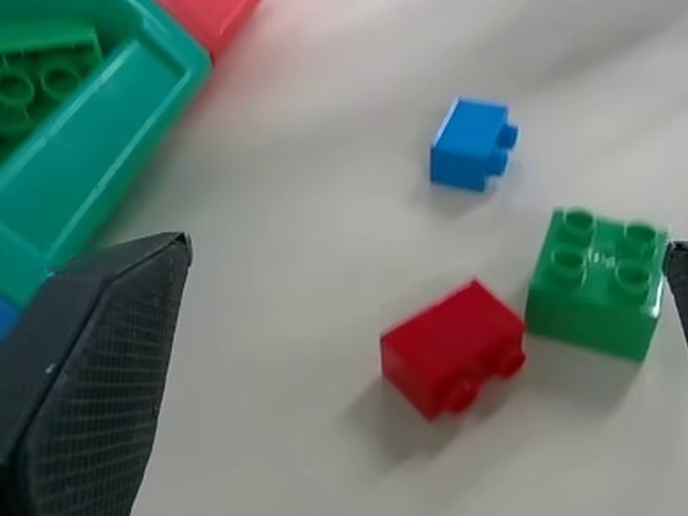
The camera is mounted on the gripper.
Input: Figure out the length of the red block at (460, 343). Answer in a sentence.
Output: Lengthwise, the red block at (460, 343) comes in at around 0.034 meters.
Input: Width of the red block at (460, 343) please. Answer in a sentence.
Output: For the red block at (460, 343), the width is 0.024 meters.
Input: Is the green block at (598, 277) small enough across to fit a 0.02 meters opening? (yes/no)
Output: no
